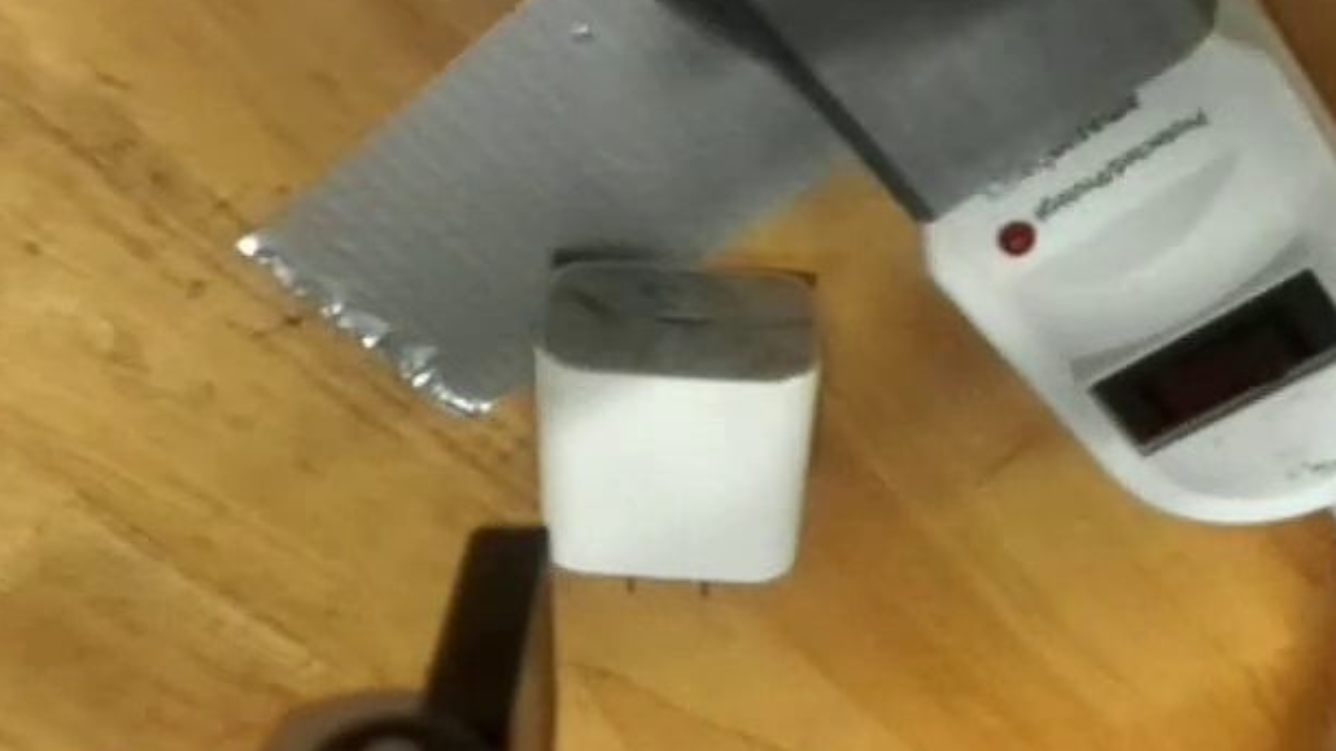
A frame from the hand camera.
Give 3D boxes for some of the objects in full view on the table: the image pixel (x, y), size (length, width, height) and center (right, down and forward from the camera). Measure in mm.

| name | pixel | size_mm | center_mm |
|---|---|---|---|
| white power adapter | [675, 409] | [43, 41, 30] | [2, 5, 258] |

